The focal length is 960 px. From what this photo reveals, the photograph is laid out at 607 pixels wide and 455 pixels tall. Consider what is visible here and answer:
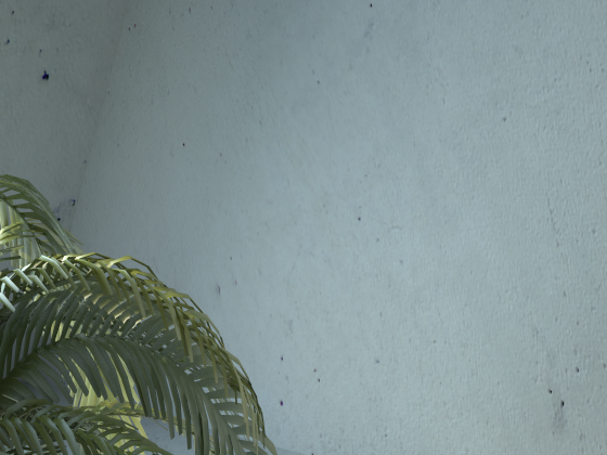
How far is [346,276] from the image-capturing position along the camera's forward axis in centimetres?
205

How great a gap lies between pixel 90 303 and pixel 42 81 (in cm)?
120

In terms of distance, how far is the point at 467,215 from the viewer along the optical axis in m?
1.79

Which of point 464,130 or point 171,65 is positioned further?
point 171,65

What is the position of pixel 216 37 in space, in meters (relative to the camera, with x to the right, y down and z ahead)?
(-0.20, -0.43, 2.18)

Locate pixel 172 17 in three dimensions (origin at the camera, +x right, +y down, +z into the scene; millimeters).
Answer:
(-310, -498, 2267)

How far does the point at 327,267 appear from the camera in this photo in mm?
2084

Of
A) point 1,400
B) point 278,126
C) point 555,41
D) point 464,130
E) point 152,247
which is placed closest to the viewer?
point 1,400

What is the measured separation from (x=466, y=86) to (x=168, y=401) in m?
0.80

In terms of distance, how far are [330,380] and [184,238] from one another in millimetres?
540

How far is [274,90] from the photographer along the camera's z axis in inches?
81.9

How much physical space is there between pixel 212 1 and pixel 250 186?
1.41ft

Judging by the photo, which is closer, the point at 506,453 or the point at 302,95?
the point at 506,453

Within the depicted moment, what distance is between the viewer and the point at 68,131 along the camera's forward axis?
99.4 inches

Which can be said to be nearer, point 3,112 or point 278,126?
point 278,126

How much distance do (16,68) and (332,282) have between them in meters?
0.91

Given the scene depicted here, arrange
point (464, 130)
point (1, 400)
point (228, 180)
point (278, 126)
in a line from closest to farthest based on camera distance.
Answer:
point (1, 400) < point (464, 130) < point (278, 126) < point (228, 180)

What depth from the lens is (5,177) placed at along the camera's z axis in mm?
1434

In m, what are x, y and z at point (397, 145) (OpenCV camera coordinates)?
(0.18, -0.16, 1.87)

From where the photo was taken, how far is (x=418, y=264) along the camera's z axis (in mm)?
1903

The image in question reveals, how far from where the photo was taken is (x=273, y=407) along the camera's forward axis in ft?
7.60

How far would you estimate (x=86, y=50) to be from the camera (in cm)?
238

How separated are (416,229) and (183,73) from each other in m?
0.74
